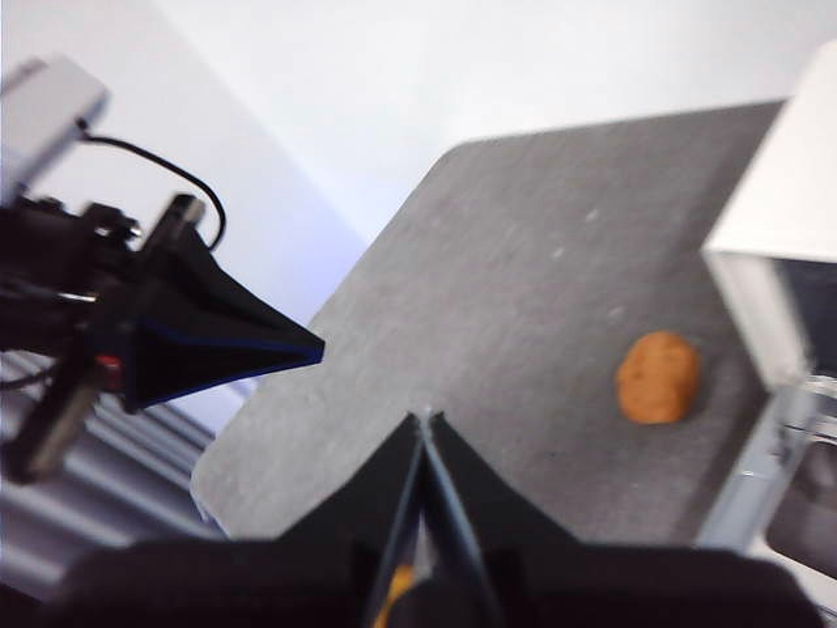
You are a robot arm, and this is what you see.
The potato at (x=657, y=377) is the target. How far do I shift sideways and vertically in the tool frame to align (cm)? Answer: Right by 19.5 cm; down by 16.2 cm.
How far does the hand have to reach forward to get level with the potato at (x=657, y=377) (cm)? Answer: 33.3 cm.
